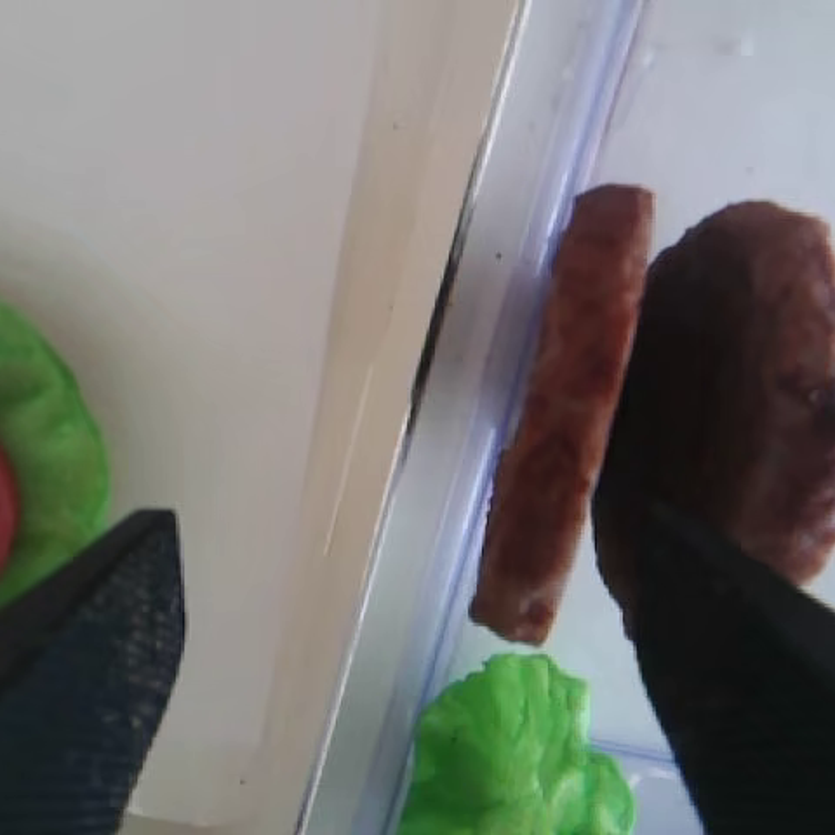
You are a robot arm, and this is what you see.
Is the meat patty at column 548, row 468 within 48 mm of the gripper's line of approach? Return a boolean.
true
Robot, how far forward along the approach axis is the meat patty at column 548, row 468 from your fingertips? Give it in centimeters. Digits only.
1.3
